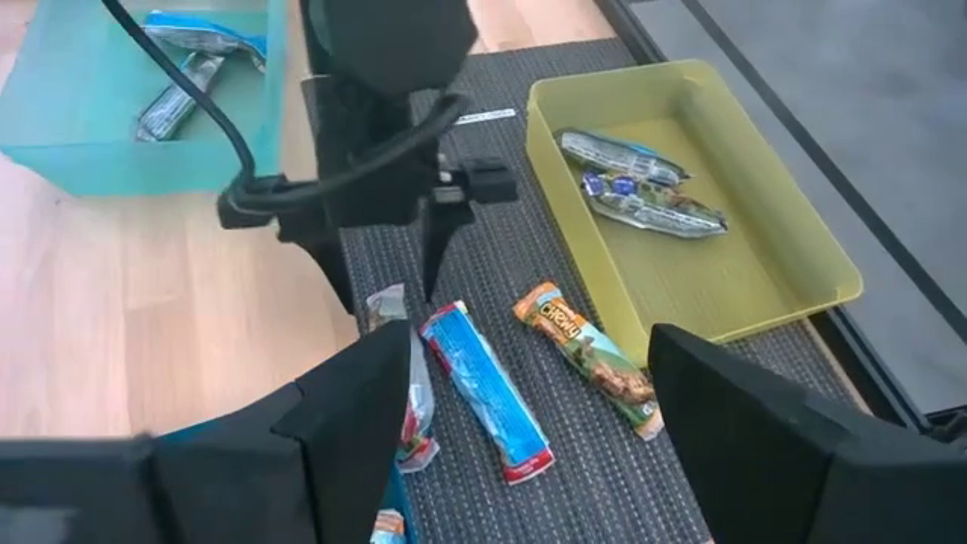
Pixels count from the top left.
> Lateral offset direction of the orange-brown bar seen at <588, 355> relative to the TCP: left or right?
Right
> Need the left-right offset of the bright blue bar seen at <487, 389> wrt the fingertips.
Left: 8 millimetres
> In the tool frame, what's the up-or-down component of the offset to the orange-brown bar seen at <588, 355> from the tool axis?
Down: 129 millimetres
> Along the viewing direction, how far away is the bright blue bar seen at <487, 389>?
336 millimetres
